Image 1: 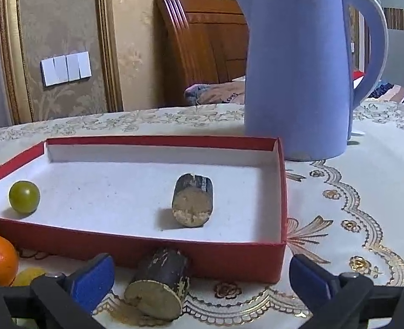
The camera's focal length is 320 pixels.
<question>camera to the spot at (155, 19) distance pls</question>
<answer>47.6 in or so.</answer>
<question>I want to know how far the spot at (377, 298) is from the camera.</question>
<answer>About 3.0 in.</answer>
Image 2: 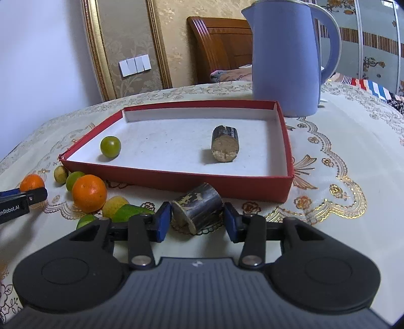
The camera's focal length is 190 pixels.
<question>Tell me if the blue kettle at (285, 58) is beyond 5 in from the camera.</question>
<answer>yes</answer>
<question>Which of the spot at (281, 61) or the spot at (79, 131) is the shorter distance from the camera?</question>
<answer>Closer: the spot at (281, 61)</answer>
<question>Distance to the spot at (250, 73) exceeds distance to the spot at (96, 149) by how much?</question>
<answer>26.9 in.</answer>
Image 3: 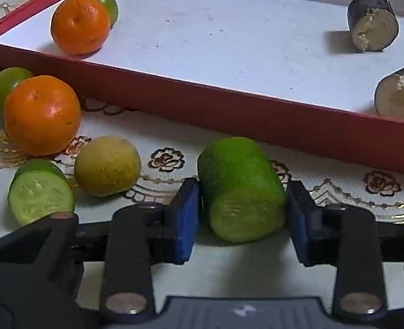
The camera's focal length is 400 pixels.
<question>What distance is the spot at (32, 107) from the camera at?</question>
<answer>Its depth is about 7.5 in.</answer>
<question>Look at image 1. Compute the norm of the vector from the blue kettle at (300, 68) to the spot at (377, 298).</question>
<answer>Somewhere around 12.8 in.</answer>
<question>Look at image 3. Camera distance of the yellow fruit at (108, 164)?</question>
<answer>Somewhere near 6.8 in.</answer>
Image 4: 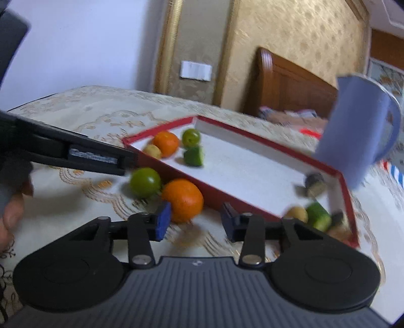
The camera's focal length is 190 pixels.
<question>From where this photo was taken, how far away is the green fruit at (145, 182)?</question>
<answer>Maybe 7.7 in.</answer>
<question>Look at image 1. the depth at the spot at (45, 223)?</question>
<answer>Close to 10.9 in.</answer>
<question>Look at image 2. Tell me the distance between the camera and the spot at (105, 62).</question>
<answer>Looks like 30.6 in.</answer>
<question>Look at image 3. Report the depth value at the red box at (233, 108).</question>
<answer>The red box at (233, 108) sits about 7.4 in away.</answer>
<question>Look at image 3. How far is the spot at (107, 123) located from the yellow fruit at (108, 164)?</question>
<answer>Somewhere around 2.3 in.</answer>
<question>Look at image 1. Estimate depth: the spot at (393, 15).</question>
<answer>Depth: 104.6 in.</answer>
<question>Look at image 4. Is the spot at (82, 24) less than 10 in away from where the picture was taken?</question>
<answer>no</answer>
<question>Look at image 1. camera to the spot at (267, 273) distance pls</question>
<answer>The depth is 7.6 in.</answer>
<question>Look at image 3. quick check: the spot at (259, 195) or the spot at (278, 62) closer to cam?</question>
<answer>The spot at (259, 195) sits closer.</answer>
